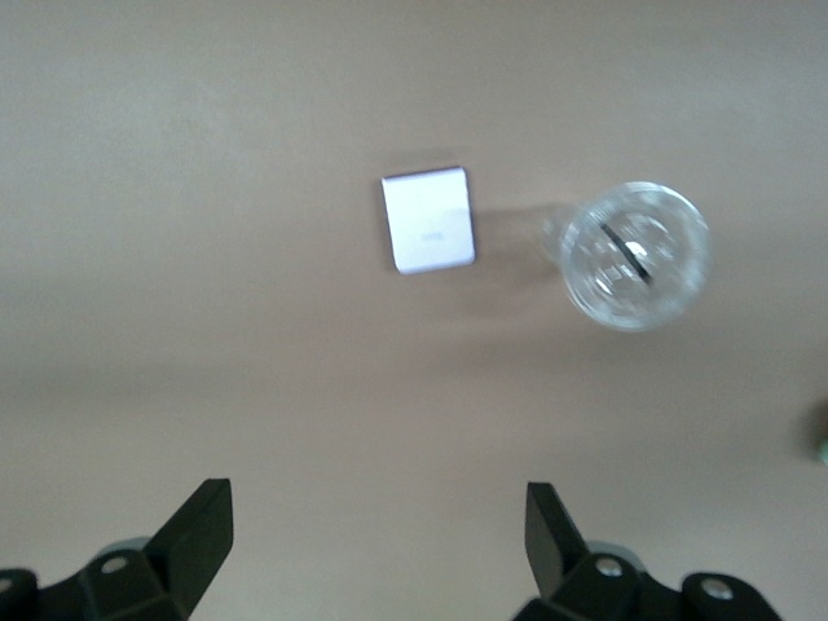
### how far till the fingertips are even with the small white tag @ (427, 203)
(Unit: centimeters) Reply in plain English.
The along-axis distance from the fingertips to the small white tag @ (427, 203) works out to 31.1 centimeters.

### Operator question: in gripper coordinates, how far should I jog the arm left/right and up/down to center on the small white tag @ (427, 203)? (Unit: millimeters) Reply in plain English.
The alignment correction needed for the small white tag @ (427, 203) in the gripper frame is 23 millimeters right and 124 millimeters up.

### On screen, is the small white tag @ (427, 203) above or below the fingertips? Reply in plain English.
The small white tag @ (427, 203) appears above the fingertips in the photo.

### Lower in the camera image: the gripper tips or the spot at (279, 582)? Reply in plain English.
In the camera image, the spot at (279, 582) appears lower than the gripper tips.

